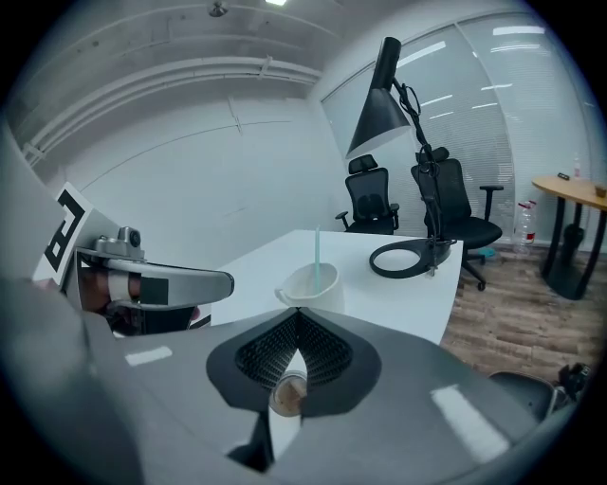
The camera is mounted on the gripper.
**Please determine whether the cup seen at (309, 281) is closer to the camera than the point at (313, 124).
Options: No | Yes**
Yes

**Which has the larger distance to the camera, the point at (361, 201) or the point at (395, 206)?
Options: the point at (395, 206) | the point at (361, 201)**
the point at (361, 201)

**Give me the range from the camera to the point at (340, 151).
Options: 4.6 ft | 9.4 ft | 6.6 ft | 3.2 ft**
6.6 ft

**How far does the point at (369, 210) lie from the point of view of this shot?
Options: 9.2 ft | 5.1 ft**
5.1 ft

